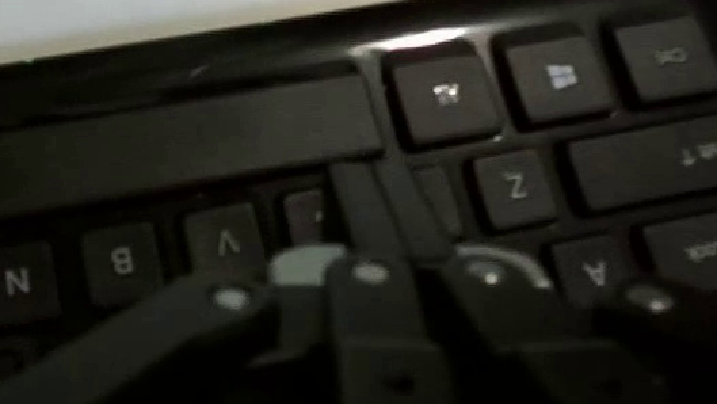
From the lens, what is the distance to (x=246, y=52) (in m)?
0.194

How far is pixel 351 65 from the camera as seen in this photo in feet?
0.648

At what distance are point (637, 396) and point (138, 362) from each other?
50 mm

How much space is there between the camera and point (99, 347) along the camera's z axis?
108 mm

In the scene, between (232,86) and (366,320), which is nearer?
(366,320)

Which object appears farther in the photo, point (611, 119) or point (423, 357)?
point (611, 119)

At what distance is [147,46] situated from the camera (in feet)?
0.628

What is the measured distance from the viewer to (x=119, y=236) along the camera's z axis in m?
0.176

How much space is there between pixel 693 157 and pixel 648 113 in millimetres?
12

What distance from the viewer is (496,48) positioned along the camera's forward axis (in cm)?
20.5

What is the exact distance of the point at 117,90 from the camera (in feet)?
0.608

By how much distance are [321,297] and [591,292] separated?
79mm

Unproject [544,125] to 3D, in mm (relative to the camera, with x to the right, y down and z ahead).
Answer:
(35, -15, 202)

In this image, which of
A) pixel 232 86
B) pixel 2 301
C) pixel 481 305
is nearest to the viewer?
pixel 481 305

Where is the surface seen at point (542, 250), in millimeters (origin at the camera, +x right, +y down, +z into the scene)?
(33, 9, 196)

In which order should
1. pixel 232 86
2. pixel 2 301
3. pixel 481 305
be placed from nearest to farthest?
1. pixel 481 305
2. pixel 2 301
3. pixel 232 86

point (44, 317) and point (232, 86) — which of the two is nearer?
point (44, 317)

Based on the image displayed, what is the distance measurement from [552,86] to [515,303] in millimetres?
87

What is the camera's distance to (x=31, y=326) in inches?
6.62

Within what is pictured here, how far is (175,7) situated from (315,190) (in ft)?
0.173

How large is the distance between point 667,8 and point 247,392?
0.456 feet

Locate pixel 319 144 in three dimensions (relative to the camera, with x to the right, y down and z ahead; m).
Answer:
(-0.008, -0.011, 0.189)

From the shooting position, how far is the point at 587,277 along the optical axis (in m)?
0.195
